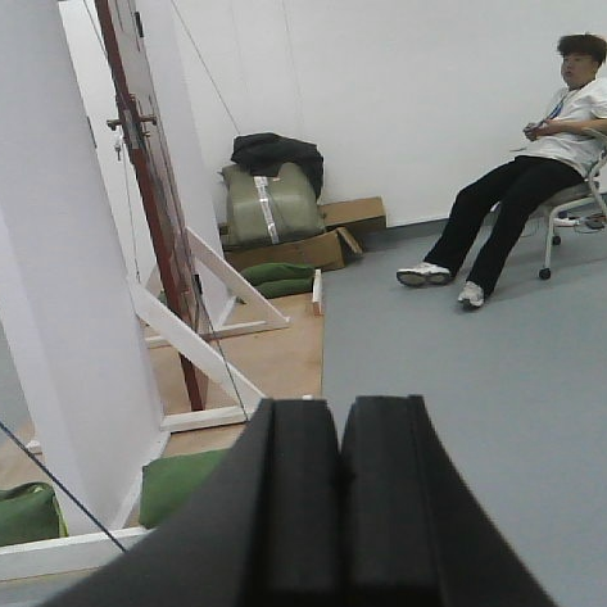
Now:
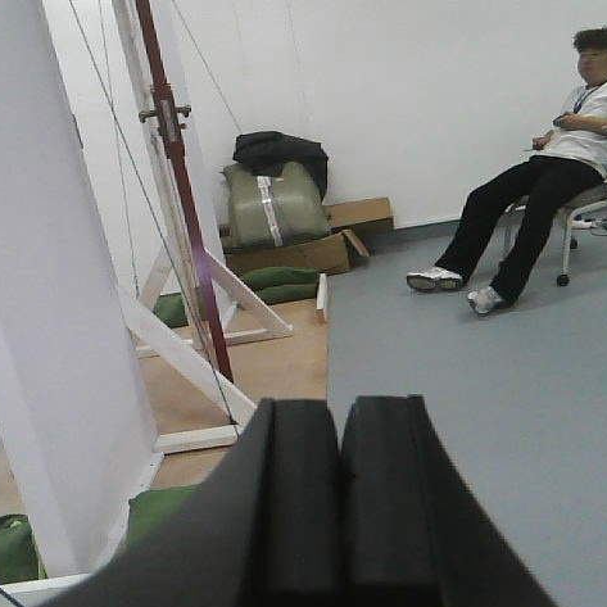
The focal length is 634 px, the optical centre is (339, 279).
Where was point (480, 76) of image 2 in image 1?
[469, 80]
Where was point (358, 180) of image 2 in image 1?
[352, 180]
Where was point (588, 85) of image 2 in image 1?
[570, 88]
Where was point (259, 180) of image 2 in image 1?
[257, 180]
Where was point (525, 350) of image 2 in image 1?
[507, 338]
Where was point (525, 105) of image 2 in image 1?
[512, 108]
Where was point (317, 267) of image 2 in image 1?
[312, 263]
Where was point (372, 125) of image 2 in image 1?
[365, 127]
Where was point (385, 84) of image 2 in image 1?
[378, 87]
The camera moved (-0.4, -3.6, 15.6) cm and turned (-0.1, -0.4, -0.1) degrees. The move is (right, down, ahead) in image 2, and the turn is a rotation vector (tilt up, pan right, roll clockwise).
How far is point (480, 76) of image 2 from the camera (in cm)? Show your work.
In image 1: (469, 80)
Lens distortion: small
Without the rotation = (469, 80) rotated by (0.1, 0.4, 0.1) degrees = (474, 79)
Shift in x = 474 - 480 = -6 px, too small to triangulate
Depth ~ 405.6 cm
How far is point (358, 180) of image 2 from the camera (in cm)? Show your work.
In image 1: (352, 180)
Lens distortion: small
Without the rotation = (352, 180) rotated by (0.1, 0.4, 0.1) degrees = (357, 179)
Shift in x = 357 - 358 = -1 px, too small to triangulate
Depth ~ 427.1 cm
